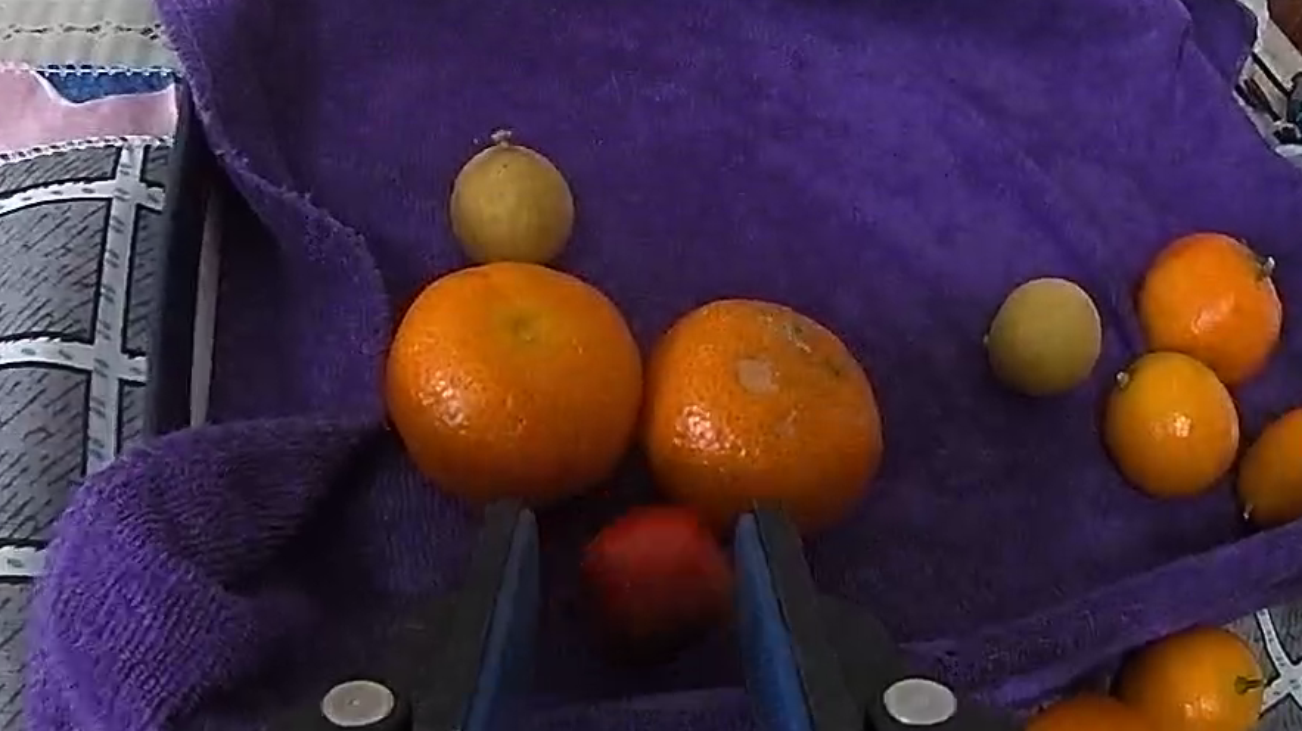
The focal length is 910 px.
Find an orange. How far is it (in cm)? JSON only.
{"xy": [515, 372], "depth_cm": 13.2}
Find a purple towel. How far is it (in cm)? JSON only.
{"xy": [867, 126], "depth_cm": 24.0}
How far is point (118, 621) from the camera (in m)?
0.087
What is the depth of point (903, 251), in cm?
21.3
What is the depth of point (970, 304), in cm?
20.9
